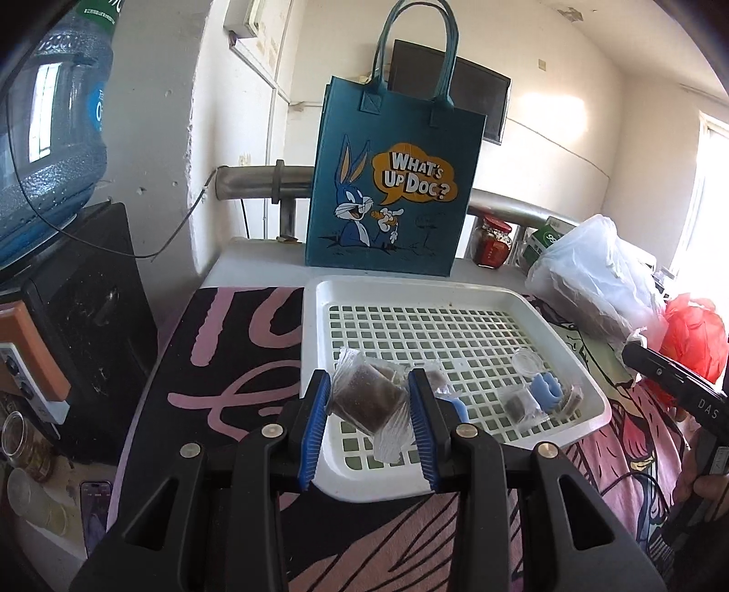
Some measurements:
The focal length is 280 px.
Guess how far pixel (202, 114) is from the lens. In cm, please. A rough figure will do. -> 28 centimetres
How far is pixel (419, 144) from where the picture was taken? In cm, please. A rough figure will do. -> 38 centimetres
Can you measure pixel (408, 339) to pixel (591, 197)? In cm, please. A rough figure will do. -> 250 centimetres
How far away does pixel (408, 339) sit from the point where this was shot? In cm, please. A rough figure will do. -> 30 centimetres
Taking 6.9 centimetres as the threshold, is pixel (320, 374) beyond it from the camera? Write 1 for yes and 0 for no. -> 1
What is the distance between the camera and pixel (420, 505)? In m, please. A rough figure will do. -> 0.16 metres
